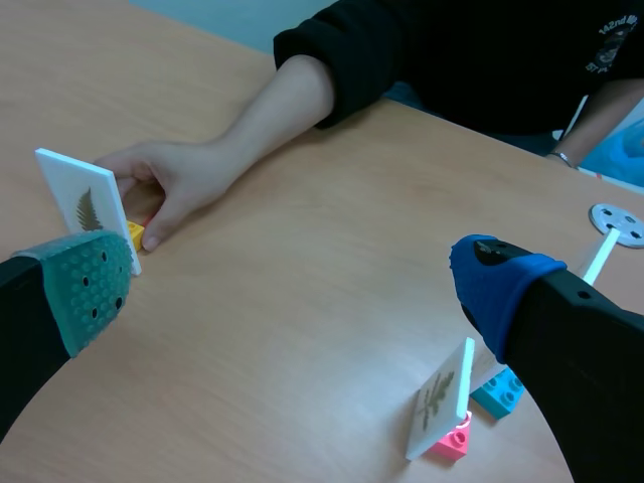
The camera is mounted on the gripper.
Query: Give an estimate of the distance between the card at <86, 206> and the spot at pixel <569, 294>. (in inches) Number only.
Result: 13.2
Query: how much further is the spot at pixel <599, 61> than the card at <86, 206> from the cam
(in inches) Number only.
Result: 9.6
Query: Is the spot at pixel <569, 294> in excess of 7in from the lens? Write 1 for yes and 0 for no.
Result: 0
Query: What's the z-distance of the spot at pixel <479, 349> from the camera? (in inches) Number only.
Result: 13.9
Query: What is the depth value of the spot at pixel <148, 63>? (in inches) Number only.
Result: 23.0
